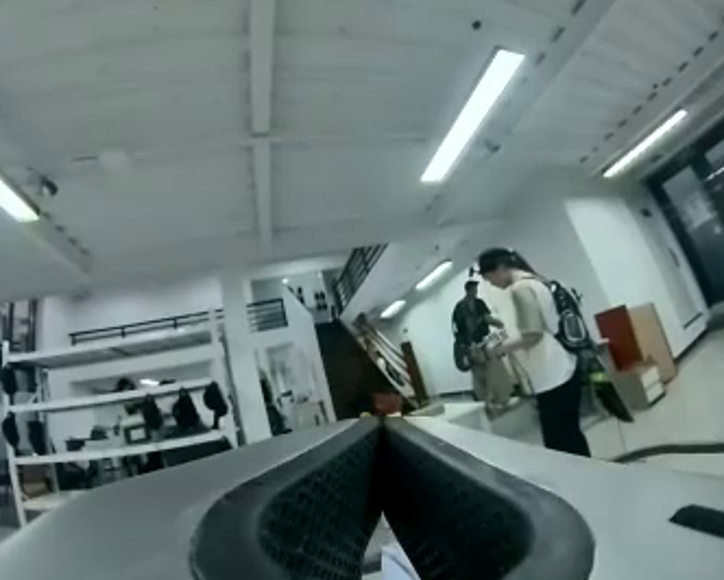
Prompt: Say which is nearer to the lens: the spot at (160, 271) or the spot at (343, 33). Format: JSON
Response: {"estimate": "spot at (343, 33)"}

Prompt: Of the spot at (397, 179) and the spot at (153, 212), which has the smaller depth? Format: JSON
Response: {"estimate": "spot at (153, 212)"}

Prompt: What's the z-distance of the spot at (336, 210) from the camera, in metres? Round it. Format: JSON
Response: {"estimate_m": 3.4}

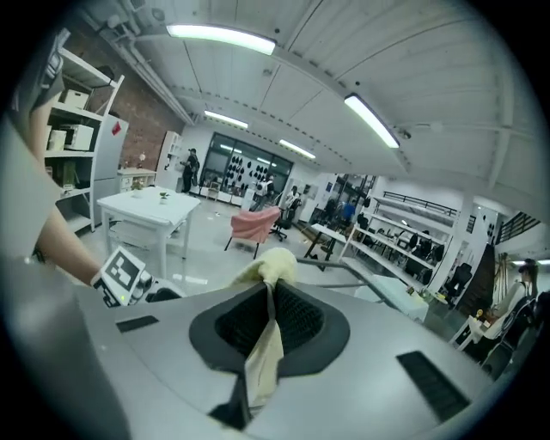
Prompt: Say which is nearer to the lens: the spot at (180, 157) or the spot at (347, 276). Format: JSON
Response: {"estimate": "spot at (347, 276)"}

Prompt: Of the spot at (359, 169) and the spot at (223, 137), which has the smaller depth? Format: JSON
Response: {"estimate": "spot at (359, 169)"}

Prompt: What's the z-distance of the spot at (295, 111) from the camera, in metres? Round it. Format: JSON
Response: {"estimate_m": 2.3}

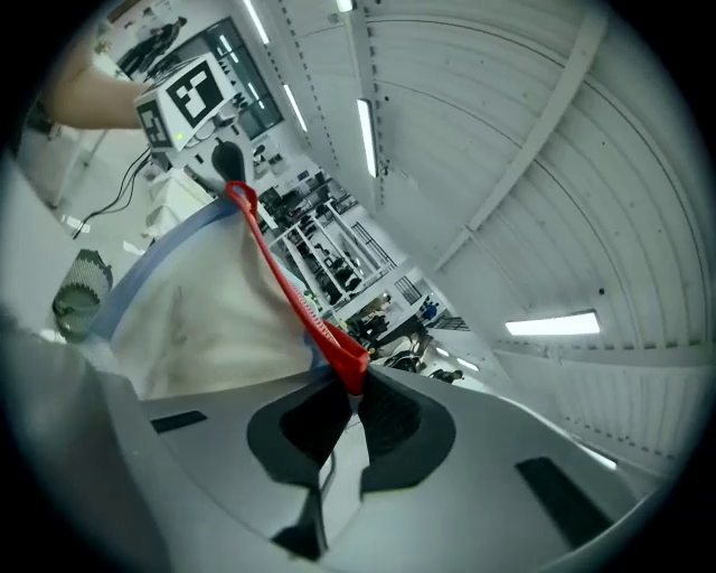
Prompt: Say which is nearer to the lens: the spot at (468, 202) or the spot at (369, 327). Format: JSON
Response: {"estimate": "spot at (468, 202)"}

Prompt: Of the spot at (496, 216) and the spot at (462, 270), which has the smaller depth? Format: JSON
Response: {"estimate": "spot at (496, 216)"}

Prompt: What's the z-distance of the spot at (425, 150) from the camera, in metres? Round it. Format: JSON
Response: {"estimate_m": 1.7}

